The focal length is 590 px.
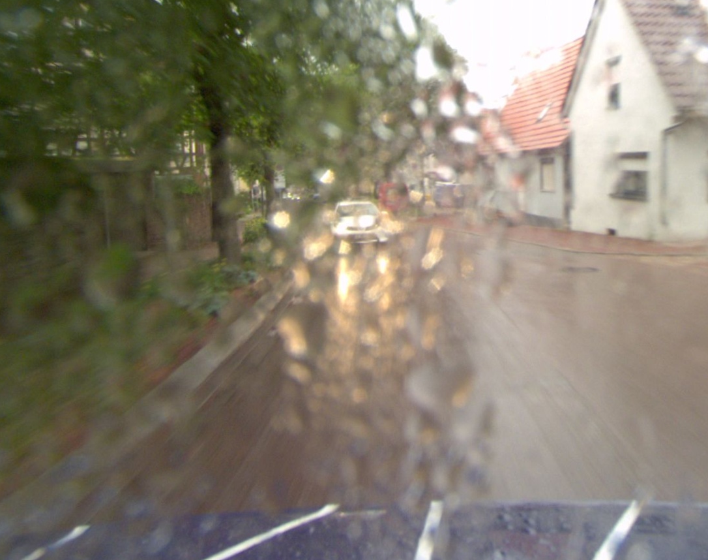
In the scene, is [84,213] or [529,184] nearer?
[84,213]

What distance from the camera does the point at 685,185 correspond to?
41.2ft

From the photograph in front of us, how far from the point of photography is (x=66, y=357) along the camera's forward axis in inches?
215

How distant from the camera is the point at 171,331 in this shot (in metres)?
6.65

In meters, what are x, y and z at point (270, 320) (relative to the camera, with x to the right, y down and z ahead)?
(-1.08, 0.52, 8.68)

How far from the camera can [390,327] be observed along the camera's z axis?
7.70m

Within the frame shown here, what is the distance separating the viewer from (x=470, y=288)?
10.3m

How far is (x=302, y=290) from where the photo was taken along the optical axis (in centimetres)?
1147

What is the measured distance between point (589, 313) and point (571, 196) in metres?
12.2

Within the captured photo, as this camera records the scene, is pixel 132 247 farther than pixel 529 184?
No

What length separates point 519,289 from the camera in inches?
380

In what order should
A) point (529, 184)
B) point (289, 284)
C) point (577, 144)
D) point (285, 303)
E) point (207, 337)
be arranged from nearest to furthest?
point (207, 337) < point (285, 303) < point (289, 284) < point (577, 144) < point (529, 184)

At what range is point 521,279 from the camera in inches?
426

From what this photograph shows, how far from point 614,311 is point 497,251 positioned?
326 inches

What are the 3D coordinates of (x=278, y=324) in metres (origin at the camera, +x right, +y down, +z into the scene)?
(-0.94, 0.57, 8.56)

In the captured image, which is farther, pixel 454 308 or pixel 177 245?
pixel 177 245

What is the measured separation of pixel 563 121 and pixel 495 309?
11.8 m

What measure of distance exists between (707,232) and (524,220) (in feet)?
32.2

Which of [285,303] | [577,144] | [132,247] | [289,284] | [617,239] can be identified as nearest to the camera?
[285,303]

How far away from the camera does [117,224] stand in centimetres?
1981

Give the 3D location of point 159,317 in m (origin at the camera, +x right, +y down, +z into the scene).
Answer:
(-2.25, 0.40, 7.69)

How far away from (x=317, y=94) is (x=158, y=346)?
8600 millimetres

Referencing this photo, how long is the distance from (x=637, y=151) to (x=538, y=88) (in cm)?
1285
